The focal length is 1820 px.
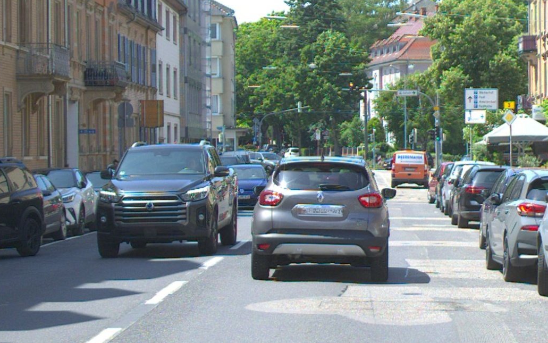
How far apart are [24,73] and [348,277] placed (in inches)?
1202

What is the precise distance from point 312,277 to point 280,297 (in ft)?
11.5

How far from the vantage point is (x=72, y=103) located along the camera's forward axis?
60619 mm

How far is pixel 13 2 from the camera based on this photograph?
51013 millimetres

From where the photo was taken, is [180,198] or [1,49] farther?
[1,49]

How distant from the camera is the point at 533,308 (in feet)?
63.1

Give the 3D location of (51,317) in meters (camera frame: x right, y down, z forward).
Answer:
(-2.23, 1.45, 18.28)

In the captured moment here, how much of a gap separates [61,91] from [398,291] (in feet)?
112

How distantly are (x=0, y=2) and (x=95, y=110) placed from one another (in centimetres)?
1574

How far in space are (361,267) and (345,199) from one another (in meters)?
1.11

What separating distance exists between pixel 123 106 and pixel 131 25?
13.3ft

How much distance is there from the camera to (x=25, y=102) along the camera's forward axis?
176 ft

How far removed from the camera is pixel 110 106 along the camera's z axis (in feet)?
232

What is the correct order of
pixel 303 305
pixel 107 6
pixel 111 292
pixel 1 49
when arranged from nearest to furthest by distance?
pixel 303 305
pixel 111 292
pixel 1 49
pixel 107 6

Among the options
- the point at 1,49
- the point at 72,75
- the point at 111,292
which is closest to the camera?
the point at 111,292

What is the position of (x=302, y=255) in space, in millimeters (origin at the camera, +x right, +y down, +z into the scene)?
(343, 1009, 22098)

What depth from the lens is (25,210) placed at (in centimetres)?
3052

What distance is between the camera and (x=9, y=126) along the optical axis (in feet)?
166

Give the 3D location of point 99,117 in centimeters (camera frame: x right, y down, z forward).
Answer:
(-648, -200, 6803)

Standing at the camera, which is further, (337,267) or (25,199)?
(25,199)

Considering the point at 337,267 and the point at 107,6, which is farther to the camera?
the point at 107,6

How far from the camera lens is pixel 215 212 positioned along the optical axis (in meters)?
29.2

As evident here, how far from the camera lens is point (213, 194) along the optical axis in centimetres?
2925
